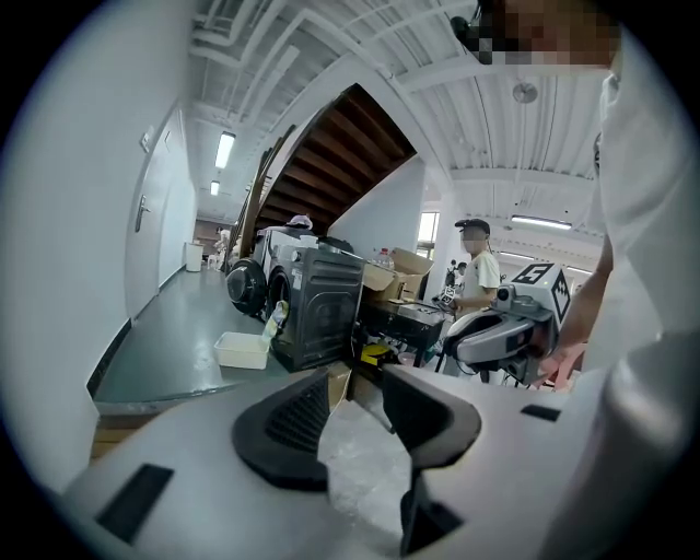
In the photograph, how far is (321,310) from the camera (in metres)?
1.059

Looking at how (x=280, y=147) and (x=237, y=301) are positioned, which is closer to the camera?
(x=237, y=301)

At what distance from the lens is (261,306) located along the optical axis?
1.307 meters

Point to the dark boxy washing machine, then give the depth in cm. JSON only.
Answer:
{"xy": [318, 307], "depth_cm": 103.9}

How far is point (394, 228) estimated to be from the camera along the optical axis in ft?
7.177

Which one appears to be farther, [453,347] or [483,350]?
[453,347]

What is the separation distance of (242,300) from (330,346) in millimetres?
833

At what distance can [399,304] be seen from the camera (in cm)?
132.0

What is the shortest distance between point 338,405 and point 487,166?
348.4cm

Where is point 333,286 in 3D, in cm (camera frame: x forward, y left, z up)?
(108.8, 12.6, -3.2)

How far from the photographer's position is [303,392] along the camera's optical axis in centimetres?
7.8

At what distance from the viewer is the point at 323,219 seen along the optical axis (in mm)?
2860

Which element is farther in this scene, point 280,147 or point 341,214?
point 341,214

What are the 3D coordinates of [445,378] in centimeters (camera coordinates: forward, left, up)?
(6.9, -4.7, -4.9)

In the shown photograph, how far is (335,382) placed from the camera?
1090 mm

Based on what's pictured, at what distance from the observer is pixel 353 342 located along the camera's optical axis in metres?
1.352

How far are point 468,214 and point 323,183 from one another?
3.547 meters

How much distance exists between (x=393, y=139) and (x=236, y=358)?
2.723 metres
